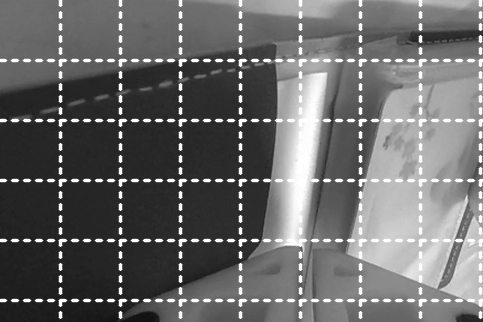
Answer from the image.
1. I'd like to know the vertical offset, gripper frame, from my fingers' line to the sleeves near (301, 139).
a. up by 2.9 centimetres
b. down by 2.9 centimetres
a
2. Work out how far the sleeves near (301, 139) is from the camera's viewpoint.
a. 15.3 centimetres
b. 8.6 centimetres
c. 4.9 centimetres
b
